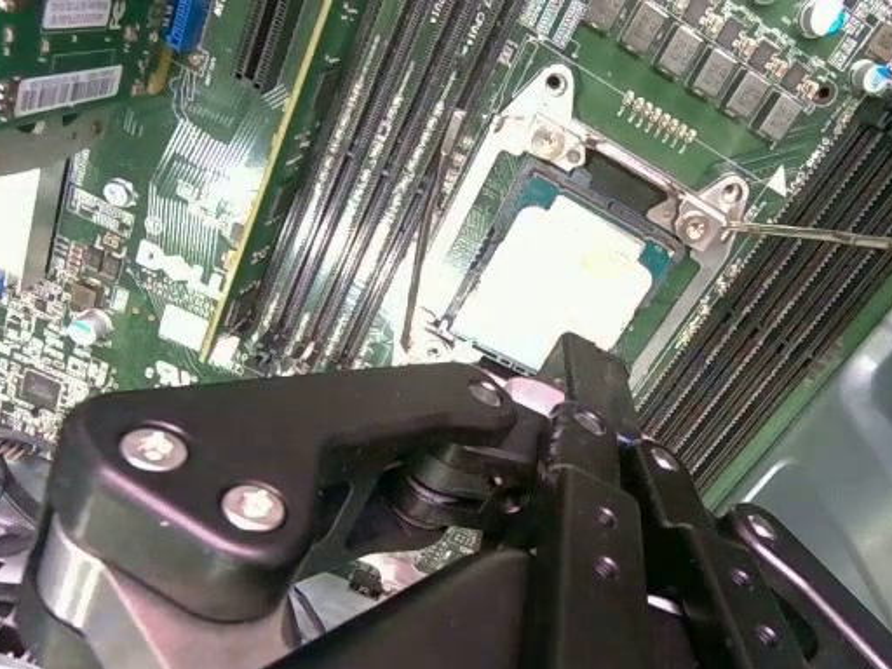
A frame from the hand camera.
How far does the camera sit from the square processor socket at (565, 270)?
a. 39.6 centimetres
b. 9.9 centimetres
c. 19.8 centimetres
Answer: c
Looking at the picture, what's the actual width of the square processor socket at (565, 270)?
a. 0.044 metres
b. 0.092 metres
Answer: a
